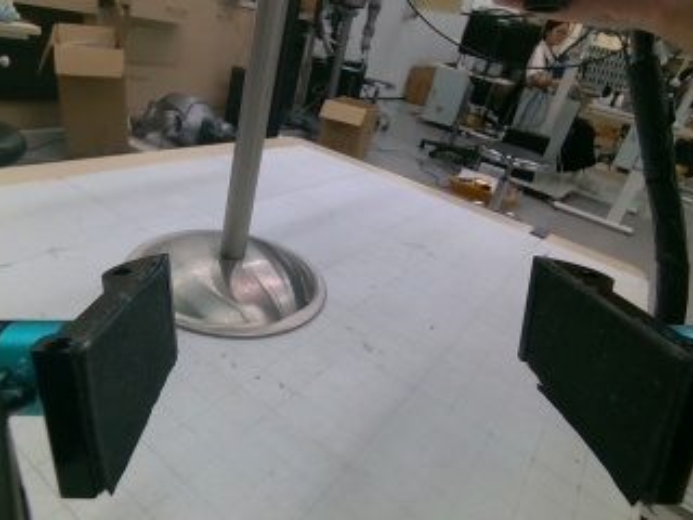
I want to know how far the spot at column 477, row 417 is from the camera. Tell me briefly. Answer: Maybe 28.2 cm.
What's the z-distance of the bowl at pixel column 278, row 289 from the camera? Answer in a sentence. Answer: That's 34.0 cm.
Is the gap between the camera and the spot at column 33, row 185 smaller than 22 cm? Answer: no
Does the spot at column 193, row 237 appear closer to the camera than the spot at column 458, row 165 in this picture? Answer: yes
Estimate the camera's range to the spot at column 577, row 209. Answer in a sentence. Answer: Its depth is about 351.8 cm.
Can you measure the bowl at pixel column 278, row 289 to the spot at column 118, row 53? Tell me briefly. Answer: Somewhere around 204.8 cm.
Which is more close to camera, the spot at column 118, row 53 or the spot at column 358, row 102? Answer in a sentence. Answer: Pretty sure it's the spot at column 118, row 53.
